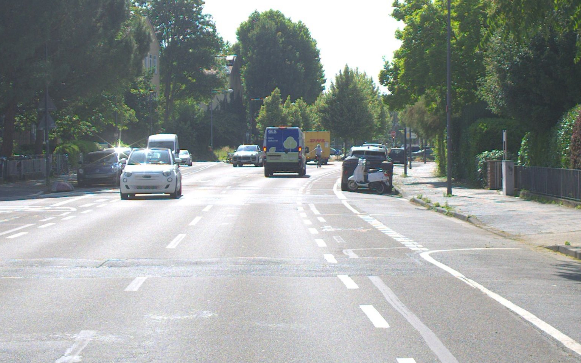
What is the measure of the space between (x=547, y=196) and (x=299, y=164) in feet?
105

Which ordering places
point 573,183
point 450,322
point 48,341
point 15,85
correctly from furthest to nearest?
point 15,85 → point 573,183 → point 450,322 → point 48,341

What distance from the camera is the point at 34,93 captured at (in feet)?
161

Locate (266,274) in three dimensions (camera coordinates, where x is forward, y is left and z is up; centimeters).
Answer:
(1524, 28, -108)

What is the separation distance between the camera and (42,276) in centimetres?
1493

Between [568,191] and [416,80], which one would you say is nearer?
[568,191]

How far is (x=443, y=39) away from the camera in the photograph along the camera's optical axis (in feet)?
173

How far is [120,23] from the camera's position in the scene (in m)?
56.7

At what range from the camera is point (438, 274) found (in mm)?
15495

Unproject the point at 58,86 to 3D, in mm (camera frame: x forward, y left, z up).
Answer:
(50898, 9083, 3691)

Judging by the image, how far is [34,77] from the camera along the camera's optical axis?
163 feet

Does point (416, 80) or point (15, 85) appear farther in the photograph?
point (416, 80)

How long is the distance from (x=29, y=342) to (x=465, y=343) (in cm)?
330

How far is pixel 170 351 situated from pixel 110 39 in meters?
46.8

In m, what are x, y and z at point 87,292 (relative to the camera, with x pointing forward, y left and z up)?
(13.08, 2.04, -1.11)

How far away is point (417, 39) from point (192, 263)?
1503 inches

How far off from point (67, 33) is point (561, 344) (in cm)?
4493

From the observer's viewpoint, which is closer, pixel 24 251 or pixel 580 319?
pixel 580 319

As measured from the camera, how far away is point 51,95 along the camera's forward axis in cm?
5970

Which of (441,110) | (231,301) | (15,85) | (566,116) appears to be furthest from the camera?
(441,110)

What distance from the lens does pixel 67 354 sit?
922 cm

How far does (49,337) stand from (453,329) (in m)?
3.28

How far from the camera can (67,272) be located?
15.4m
